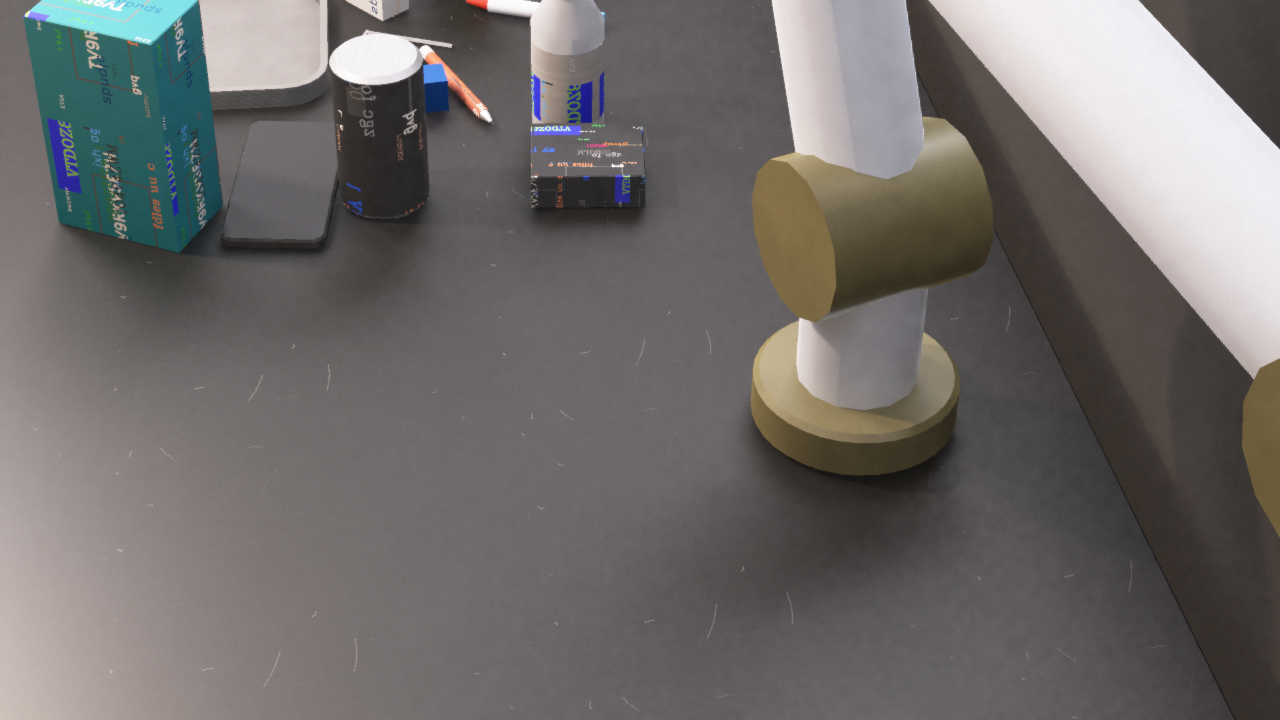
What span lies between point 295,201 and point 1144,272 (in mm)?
611

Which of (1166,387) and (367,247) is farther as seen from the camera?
(367,247)

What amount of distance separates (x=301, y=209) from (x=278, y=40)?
0.823 feet

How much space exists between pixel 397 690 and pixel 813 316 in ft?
1.110

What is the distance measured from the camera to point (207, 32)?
1892 mm

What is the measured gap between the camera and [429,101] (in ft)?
5.915

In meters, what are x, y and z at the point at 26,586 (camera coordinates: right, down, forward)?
(-0.369, 0.136, 1.392)

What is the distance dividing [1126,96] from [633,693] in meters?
0.454

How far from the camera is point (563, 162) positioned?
1.706 metres

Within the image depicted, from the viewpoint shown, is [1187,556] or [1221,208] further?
[1187,556]

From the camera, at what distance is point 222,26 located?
190.0cm

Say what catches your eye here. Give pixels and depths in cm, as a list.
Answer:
- pen (458, 86): 182.2 cm
- box (127, 116): 159.7 cm

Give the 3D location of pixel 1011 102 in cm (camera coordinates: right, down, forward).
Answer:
(29.6, -20.5, 184.3)

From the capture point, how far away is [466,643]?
1360 mm

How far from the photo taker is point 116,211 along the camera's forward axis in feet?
5.433

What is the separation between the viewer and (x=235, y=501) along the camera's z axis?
1454 millimetres

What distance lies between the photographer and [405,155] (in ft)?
5.456

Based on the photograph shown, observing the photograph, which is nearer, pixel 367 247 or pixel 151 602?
pixel 151 602
